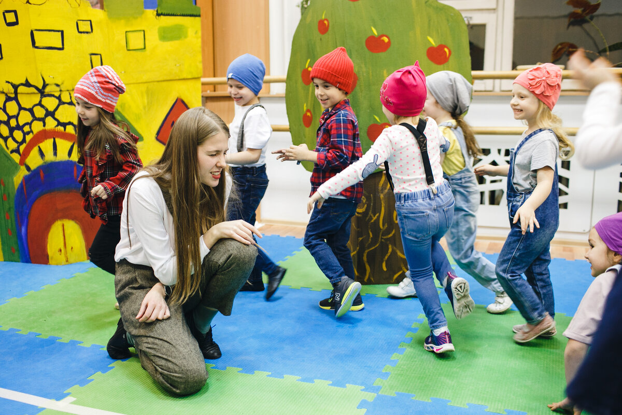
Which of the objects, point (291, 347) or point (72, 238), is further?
point (72, 238)

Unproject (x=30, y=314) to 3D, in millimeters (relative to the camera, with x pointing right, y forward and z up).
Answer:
(-1387, 2570, -527)

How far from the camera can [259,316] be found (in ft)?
8.37

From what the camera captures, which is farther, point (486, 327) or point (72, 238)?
point (72, 238)

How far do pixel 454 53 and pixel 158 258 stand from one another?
1.94 metres

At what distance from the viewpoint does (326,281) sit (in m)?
3.12

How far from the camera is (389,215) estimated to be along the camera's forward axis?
297 centimetres

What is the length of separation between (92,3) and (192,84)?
31.7 inches

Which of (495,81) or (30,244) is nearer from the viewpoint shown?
(30,244)

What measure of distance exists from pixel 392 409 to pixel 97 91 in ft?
6.00

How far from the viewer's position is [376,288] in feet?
9.79

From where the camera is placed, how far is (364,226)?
9.83 feet

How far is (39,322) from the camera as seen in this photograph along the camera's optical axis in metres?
2.47

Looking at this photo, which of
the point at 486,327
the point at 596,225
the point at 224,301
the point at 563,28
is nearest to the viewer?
the point at 596,225

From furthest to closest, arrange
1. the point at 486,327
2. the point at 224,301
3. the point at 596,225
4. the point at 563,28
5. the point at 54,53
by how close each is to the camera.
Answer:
the point at 563,28, the point at 54,53, the point at 486,327, the point at 224,301, the point at 596,225

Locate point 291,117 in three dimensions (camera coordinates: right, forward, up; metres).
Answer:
(-0.12, 3.13, 0.54)

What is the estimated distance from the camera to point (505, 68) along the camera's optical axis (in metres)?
4.32

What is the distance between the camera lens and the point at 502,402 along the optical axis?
174cm

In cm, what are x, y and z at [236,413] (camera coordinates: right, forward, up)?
(-24, 168, -67)

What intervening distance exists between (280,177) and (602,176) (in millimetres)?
2571

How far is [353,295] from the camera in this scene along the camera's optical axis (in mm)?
2406

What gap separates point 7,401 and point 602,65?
2010mm

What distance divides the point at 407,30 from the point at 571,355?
1.88 m
